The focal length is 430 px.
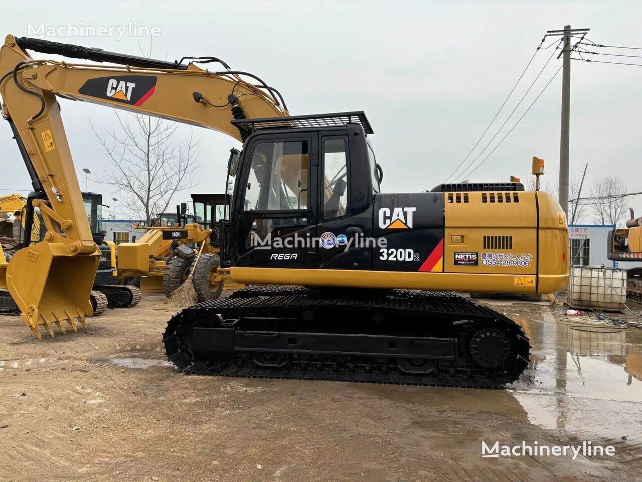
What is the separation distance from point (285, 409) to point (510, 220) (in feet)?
9.32

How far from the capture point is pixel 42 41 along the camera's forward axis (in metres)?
6.09

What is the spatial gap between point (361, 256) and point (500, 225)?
1.41m

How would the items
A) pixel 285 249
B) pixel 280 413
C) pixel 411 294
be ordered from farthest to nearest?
pixel 411 294
pixel 285 249
pixel 280 413

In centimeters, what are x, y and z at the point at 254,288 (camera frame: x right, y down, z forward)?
(-93, 66, 598)

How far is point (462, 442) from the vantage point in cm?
338

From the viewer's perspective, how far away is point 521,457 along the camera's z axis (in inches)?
125

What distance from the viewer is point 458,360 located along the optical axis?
454 centimetres

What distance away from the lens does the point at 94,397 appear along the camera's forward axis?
4184 mm

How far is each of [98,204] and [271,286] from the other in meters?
8.22

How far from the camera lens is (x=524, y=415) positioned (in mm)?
3904

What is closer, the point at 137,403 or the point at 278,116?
the point at 137,403

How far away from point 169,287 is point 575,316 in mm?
9257

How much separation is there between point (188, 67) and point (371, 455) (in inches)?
202

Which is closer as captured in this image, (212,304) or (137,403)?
(137,403)

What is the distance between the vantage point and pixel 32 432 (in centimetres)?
344

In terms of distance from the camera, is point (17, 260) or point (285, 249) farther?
point (17, 260)

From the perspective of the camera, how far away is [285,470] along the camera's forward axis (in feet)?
9.60

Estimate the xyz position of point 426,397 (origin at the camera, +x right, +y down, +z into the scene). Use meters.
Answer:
(1.06, 1.58, 4.34)

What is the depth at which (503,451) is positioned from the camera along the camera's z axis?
3.25 meters

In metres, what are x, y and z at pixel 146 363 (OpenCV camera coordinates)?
(-2.17, 1.52, 5.33)

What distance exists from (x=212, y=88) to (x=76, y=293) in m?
3.97

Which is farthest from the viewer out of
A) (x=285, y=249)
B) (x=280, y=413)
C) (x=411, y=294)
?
(x=411, y=294)
